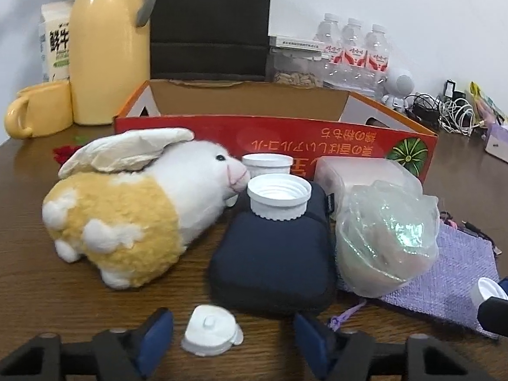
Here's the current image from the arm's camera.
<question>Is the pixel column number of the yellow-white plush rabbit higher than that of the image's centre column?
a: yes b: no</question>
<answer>b</answer>
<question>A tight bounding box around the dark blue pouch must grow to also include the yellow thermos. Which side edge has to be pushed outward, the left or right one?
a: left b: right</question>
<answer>a</answer>
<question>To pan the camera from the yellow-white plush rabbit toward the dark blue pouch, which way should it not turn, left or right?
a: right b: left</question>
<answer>b</answer>
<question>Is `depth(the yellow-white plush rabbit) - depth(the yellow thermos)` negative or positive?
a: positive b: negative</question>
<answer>b</answer>
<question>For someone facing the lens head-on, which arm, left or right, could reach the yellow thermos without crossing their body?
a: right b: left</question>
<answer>a</answer>
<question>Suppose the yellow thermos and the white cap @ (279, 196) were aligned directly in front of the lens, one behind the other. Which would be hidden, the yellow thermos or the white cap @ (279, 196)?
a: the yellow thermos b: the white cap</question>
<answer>a</answer>
